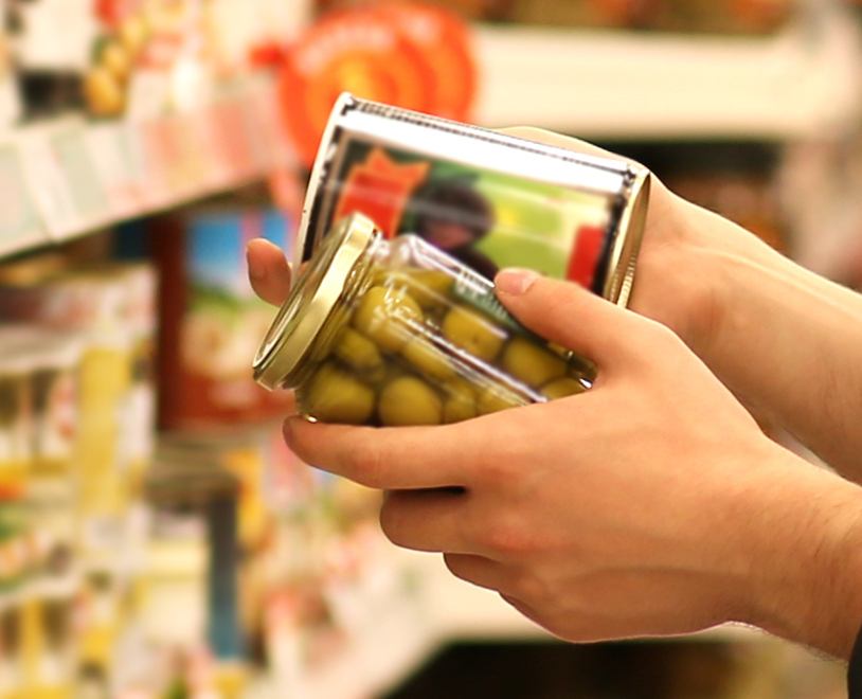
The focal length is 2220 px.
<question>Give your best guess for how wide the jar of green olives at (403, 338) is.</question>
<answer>Approximately 5.7 centimeters</answer>
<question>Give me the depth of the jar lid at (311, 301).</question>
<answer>Approximately 67.6 centimeters</answer>
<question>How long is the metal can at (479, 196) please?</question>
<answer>Approximately 11.1 centimeters</answer>
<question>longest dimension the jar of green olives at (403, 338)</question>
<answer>Approximately 9.9 centimeters</answer>
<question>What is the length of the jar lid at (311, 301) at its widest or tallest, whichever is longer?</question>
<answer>Approximately 6.1 centimeters</answer>
